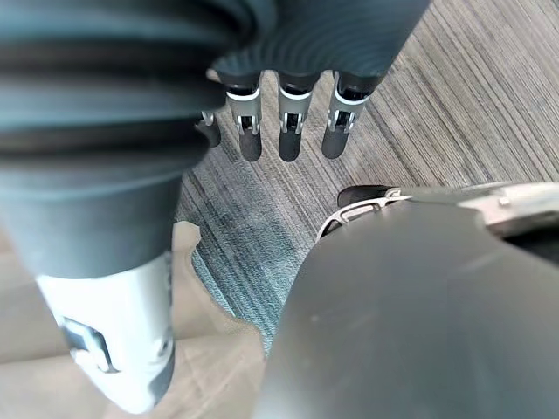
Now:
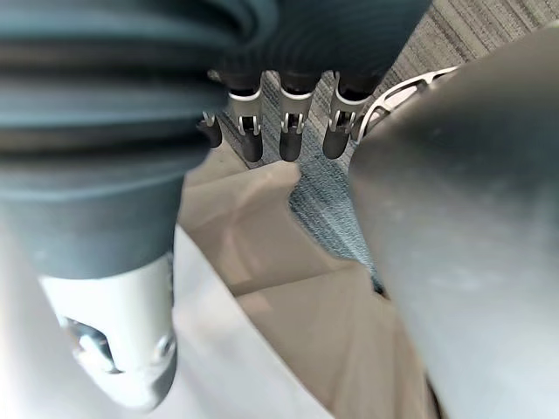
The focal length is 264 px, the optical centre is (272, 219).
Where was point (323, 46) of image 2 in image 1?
on the gripper
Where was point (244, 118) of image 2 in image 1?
on the gripper
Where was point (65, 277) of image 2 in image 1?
on the gripper
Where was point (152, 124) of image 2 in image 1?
on the gripper
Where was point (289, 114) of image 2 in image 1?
on the gripper
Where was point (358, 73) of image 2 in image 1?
on the gripper
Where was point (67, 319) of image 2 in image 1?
on the gripper
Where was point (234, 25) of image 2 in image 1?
on the gripper
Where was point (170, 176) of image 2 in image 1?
on the gripper
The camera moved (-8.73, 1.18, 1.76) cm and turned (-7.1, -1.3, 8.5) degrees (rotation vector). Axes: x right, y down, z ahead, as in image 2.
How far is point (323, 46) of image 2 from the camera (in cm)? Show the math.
Match in image 1: it moves with the camera, so can't triangulate
Depth by eye ≈ 6.4 cm
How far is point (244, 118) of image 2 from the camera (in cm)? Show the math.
Match in image 1: it moves with the camera, so can't triangulate
Depth by eye ≈ 14.2 cm
